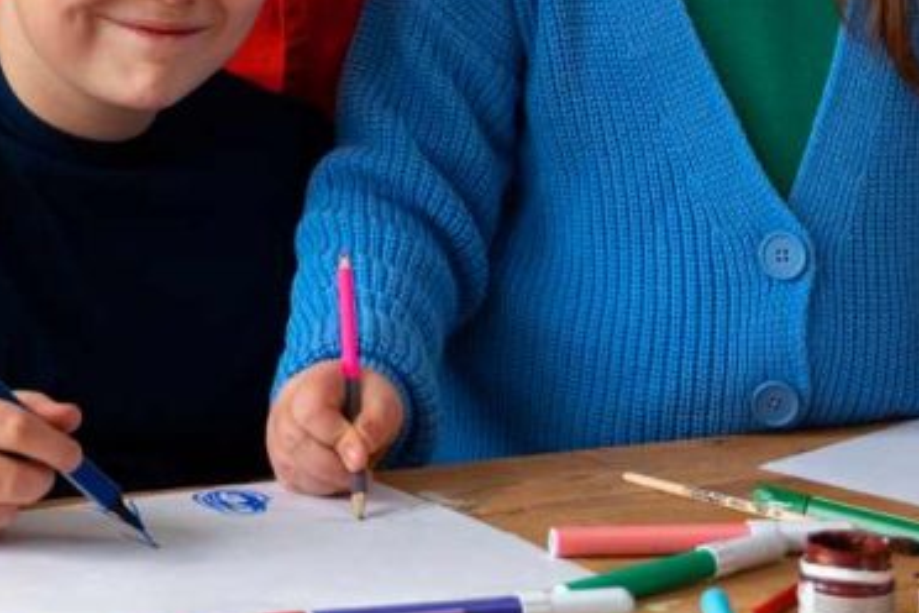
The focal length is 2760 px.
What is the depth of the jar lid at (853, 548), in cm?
116.1
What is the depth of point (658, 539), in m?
1.245
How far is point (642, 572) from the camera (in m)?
1.195
